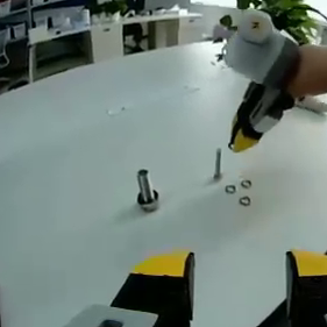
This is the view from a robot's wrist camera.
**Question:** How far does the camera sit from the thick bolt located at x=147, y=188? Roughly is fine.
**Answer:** 37 centimeters

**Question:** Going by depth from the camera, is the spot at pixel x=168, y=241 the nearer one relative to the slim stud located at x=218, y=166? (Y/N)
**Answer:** Y

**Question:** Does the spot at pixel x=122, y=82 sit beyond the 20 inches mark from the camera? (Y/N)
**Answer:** Y

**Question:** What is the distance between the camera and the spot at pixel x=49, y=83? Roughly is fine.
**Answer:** 95 centimeters

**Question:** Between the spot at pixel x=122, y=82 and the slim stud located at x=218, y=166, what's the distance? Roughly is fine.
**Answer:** 58 centimeters

